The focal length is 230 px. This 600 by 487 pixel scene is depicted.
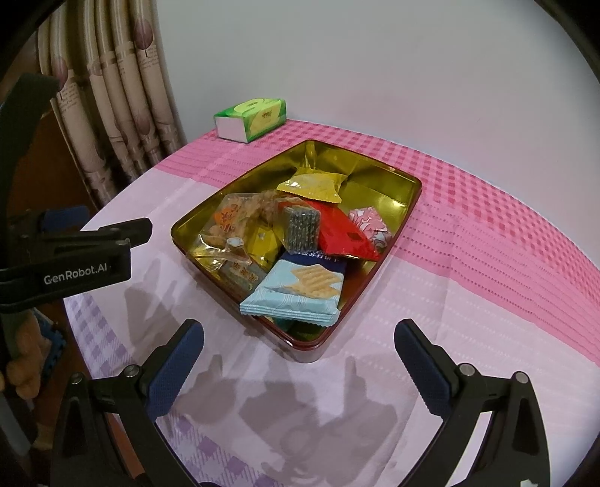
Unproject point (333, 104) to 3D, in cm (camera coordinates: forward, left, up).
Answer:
(42.1, -7.6, 32.5)

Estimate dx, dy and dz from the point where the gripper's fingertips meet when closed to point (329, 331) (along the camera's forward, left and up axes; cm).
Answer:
(1.2, -1.9, -1.3)

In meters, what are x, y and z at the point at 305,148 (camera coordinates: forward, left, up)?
(0.307, -0.009, 0.153)

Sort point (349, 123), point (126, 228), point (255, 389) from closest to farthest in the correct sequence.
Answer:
point (126, 228), point (255, 389), point (349, 123)

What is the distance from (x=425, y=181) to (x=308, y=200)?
217 mm

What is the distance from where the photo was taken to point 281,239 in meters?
0.215

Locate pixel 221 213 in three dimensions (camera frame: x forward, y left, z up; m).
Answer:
(0.204, 0.071, 0.038)

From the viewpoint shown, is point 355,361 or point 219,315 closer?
point 355,361

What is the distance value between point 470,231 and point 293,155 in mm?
269

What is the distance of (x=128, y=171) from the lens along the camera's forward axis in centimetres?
62.6

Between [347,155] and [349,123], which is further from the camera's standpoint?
[349,123]

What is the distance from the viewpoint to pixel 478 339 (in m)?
0.167

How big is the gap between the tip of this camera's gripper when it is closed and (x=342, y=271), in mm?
61

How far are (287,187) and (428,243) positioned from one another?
0.179 meters

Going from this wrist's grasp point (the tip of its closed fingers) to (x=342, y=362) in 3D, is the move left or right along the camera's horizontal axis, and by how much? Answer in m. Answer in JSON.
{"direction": "right", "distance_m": 0.035}

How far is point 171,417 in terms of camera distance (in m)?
0.136

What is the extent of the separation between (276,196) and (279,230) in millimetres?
55

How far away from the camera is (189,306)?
0.668ft

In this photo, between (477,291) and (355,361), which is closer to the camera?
(355,361)

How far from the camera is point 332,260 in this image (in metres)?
0.187

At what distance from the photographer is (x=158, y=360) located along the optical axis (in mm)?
67

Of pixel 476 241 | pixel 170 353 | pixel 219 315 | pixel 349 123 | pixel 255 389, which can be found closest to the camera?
pixel 170 353

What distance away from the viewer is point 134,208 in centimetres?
30.9

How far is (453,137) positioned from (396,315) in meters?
0.379

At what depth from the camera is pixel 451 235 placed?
0.250 meters

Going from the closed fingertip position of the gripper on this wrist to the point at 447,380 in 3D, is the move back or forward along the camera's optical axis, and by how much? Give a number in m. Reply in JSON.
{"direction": "back", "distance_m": 0.071}

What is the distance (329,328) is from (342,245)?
0.075 m
